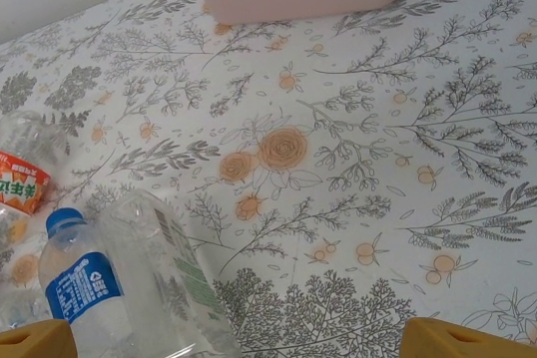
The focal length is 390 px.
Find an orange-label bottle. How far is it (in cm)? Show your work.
Pixel: (5, 179)
Endpoints: (0, 202), (18, 158)
Size in pixels = sqrt((18 - 0)^2 + (202 - 158)^2) = 48 px
Physical size: about 4.0 cm
Depth = focal length * physical size / size in pixels = 390 * 4.0 / 48 = 32.5 cm
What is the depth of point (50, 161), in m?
0.40
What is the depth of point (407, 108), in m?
0.29
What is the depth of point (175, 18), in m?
0.43
